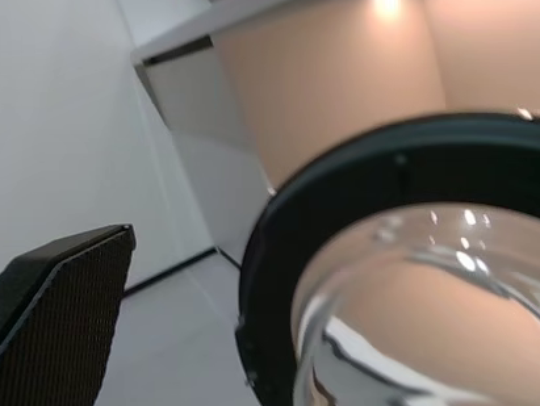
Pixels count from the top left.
Is the open porthole door at [471, 306] more distant from the camera than 20 in? (yes/no) no
Is pixel [272, 105] farther from the camera than pixel [518, 212]? (yes/no) yes
What's the camera depth reading for pixel [314, 178]? Report lengths in inches. Number only. 15.3
Compute the depth of pixel [319, 379] in camera coordinates. Report lengths in inches. Number only. 15.3
Which is closest to the camera between pixel [413, 251] and pixel [327, 51]? pixel [413, 251]
Find the depth of pixel [356, 247]. Report lengths in inches. Number only. 15.0
How far is the open porthole door at [471, 306] located from pixel [327, 51]? Report lengths in inches. Number only. 31.2
